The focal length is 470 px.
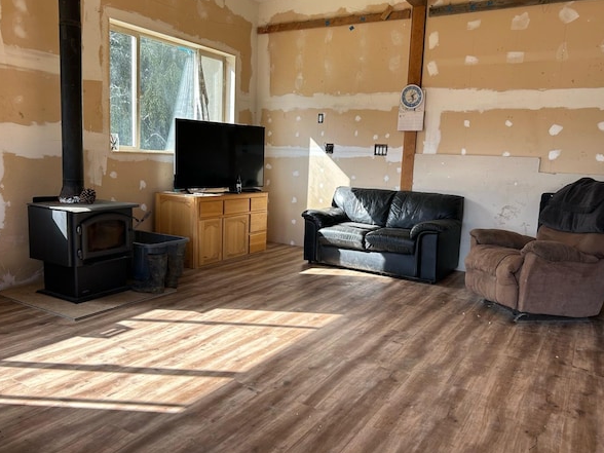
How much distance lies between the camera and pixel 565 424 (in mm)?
2260

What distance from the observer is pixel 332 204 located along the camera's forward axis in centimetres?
597

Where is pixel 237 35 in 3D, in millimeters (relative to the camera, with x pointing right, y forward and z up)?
(-837, 6077, 2494)

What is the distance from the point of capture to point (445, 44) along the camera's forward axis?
5.20 m

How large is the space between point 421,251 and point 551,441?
2644mm

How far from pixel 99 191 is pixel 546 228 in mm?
4258

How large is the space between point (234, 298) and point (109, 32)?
2845 mm

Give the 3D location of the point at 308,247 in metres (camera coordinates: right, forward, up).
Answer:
(0.08, 5.36, -0.23)

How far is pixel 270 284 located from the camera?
14.8 ft

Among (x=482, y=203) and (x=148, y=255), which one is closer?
(x=148, y=255)

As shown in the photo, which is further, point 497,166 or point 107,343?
point 497,166

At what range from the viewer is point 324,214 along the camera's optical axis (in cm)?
534

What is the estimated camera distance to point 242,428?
83.6 inches

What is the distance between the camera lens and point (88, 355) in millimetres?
2795

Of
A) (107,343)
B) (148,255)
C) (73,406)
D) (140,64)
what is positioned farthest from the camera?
(140,64)

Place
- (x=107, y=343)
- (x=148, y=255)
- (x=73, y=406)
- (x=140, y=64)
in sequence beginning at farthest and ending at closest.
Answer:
(x=140, y=64)
(x=148, y=255)
(x=107, y=343)
(x=73, y=406)

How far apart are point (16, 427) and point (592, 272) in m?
3.81

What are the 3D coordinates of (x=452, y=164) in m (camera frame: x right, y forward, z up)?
(1.70, 5.29, 0.70)

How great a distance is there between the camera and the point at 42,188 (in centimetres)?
412

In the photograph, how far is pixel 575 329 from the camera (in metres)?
3.59

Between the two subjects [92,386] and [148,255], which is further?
[148,255]

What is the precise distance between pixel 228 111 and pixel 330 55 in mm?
1506

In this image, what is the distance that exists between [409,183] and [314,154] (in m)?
1.33
